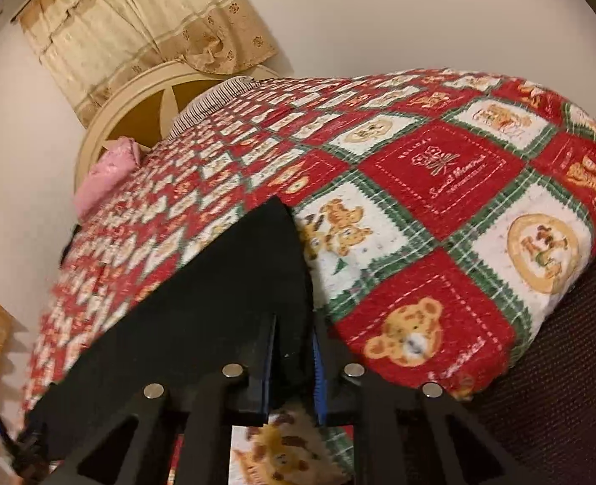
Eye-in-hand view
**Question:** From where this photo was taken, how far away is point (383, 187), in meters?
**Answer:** 0.167 meters.

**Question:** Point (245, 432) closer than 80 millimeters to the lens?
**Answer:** No.

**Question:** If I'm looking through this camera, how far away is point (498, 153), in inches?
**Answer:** 5.2 inches.

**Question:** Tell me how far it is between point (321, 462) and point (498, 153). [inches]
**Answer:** 8.3 inches.

